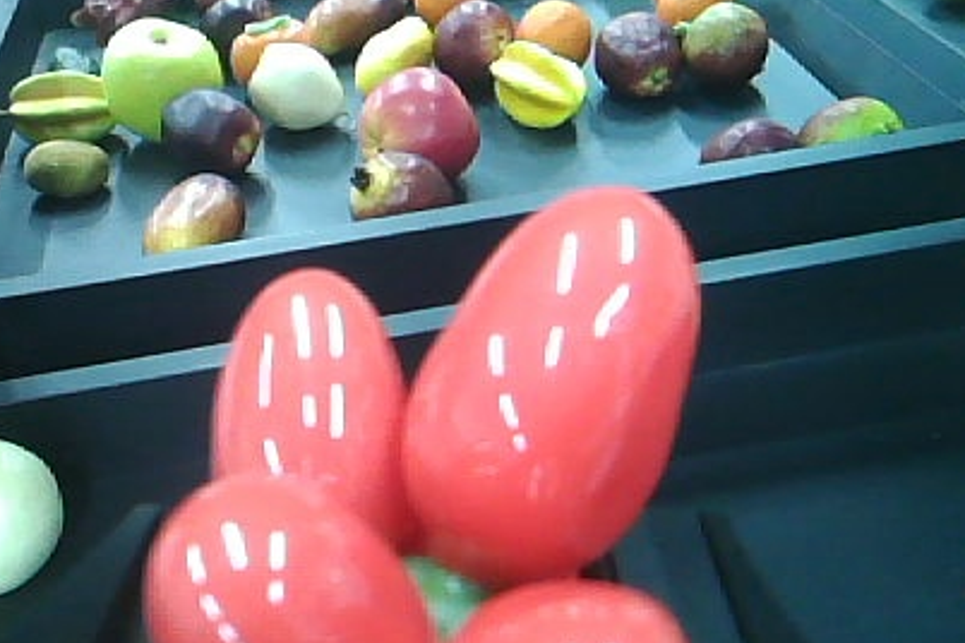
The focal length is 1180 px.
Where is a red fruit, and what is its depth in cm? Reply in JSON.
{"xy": [548, 392], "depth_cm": 10.4}
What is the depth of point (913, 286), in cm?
76.2
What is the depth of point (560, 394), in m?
0.104
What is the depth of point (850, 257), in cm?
74.5
